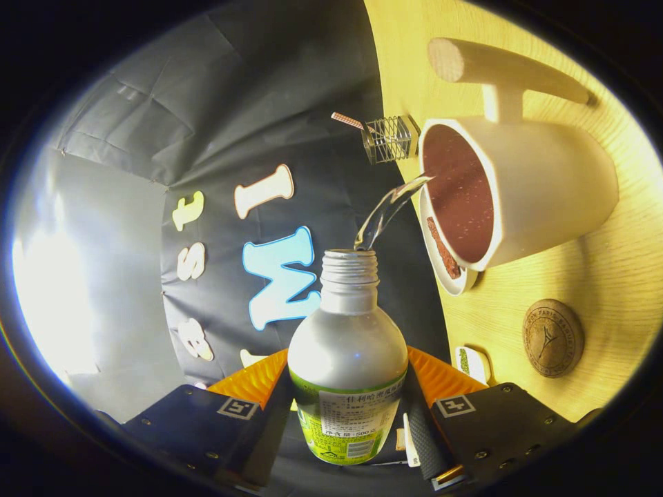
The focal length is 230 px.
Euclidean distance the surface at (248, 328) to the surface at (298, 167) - 69.9 centimeters
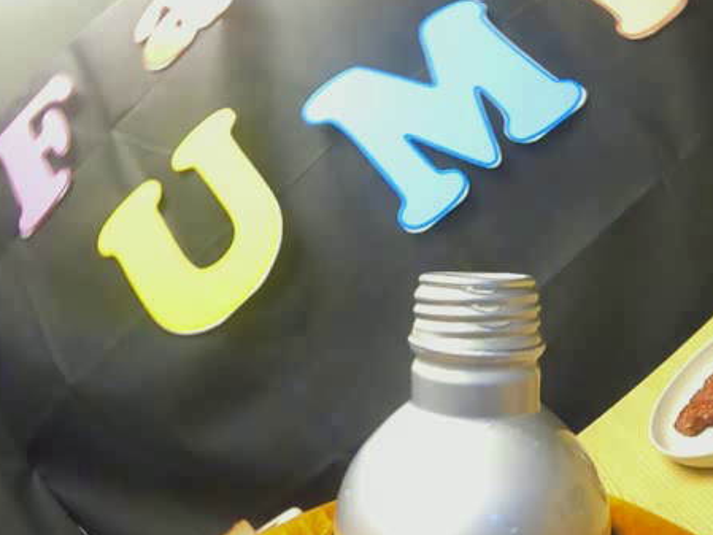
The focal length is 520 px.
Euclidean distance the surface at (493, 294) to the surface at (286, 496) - 65.8 centimeters
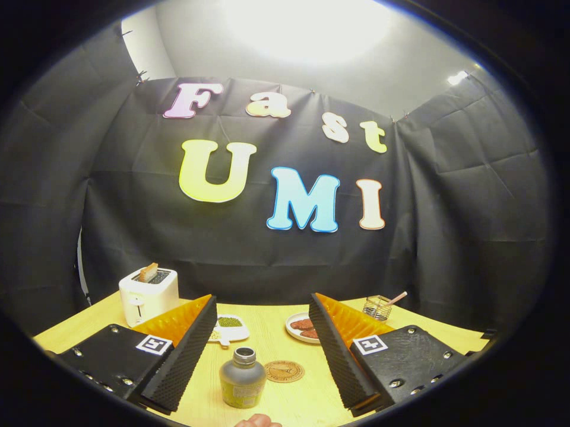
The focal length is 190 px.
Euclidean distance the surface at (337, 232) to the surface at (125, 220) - 89.0 centimeters
